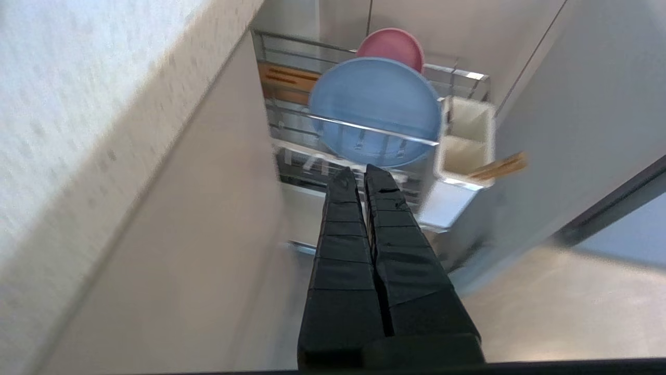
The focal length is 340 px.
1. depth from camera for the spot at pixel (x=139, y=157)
approximately 0.167 m
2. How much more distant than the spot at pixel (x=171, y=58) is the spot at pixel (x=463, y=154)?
approximately 0.338 m
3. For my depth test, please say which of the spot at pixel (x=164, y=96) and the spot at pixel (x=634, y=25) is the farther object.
the spot at pixel (x=634, y=25)
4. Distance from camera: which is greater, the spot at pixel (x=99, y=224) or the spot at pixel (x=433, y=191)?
the spot at pixel (x=433, y=191)
